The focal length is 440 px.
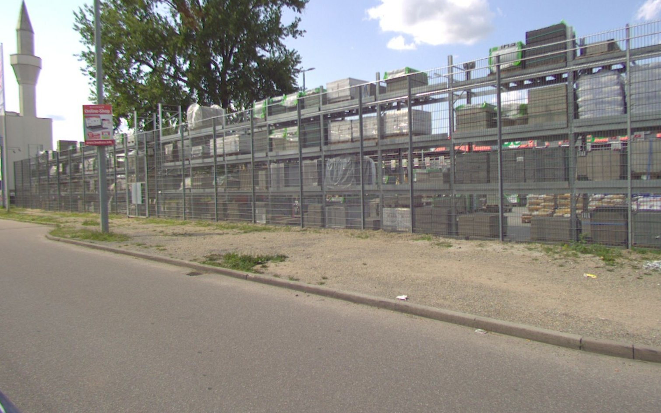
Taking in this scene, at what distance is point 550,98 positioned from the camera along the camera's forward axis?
9.27 m

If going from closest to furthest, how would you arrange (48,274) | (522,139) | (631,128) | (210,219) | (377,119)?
(48,274), (631,128), (522,139), (377,119), (210,219)

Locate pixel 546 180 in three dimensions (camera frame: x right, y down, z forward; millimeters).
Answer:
(4630, -534, 9221)

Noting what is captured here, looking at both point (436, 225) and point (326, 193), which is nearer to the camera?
point (436, 225)

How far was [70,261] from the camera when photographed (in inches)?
390

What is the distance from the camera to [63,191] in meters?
30.2

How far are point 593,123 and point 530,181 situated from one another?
1.65 metres

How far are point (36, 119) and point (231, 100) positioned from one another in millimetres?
44824

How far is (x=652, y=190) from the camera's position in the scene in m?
8.09

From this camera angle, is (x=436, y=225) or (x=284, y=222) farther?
(x=284, y=222)

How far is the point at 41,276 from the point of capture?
26.9 ft

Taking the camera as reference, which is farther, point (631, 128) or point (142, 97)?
point (142, 97)

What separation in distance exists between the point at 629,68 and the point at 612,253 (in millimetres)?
3895

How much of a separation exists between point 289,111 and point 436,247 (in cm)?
803

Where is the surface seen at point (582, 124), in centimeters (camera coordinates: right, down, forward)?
(519, -164, 876)

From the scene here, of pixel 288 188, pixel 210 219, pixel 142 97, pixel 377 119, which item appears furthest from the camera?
pixel 142 97

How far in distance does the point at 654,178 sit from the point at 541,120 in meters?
2.44

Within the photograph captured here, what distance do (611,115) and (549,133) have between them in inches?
45.7

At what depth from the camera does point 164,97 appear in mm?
29809

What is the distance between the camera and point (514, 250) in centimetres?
805

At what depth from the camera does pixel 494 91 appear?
370 inches

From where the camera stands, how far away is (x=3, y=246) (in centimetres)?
1327

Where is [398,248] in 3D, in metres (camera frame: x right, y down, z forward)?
(1.41, 0.84, 9.05)
